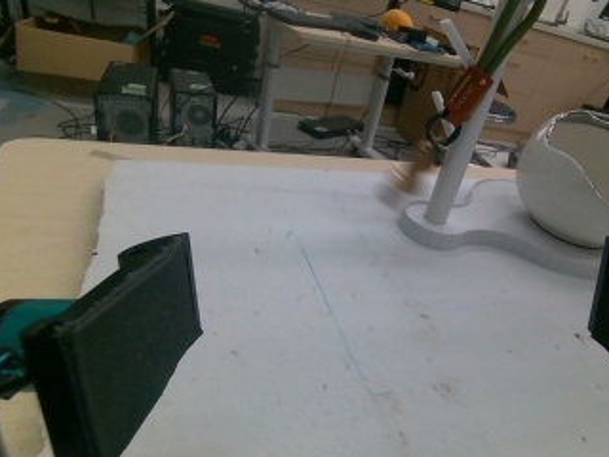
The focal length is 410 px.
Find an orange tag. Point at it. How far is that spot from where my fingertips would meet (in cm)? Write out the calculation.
Where the fingertips would meet: pixel (387, 255), depth ≈ 11.4 cm
Orange tag: pixel (474, 84), depth ≈ 28.5 cm
Ahead = object depth - fingertip depth = 28.5 - 11.4 = 17.1 cm
Right of the fingertips ≈ 7.5 cm
Down from the fingertips ≈ -10.7 cm
Total distance = √(ahead² + right² + down²) = √(17.1² + 7.5² + (-10.7)²) = 21.5 cm
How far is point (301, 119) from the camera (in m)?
2.54
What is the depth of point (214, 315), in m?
0.23
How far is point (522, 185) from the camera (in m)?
0.38
